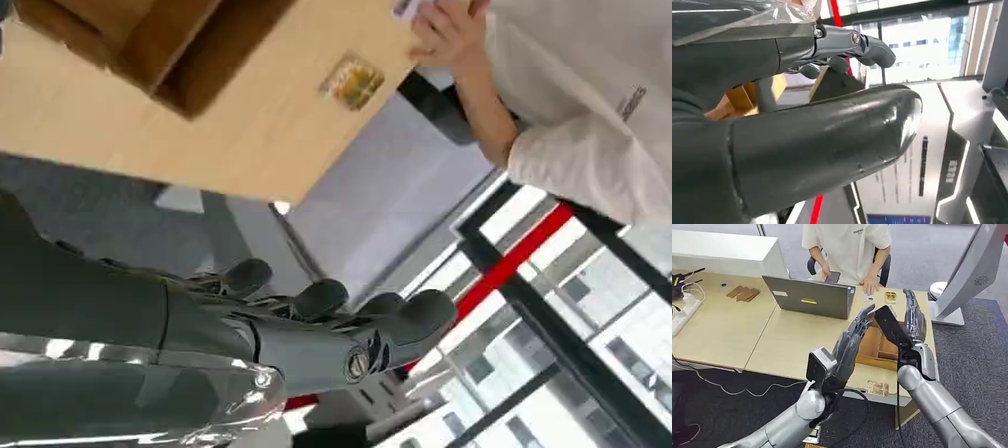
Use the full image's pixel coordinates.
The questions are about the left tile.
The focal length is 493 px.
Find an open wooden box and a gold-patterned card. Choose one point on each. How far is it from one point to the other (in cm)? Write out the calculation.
Open wooden box: at (172, 12), depth: about 30.3 cm
Gold-patterned card: at (355, 82), depth: about 60.4 cm
Gap across the image: about 13.3 cm
Depth gap = 60.4 - 30.3 = 30.1 cm
Straight-line distance = sqrt(gap across the image^2 + depth gap^2) = sqrt(13.3^2 + 30.1^2) = 32.9 cm
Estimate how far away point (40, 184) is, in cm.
134.8
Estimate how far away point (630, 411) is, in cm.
272.5
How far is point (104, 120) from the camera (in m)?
0.442
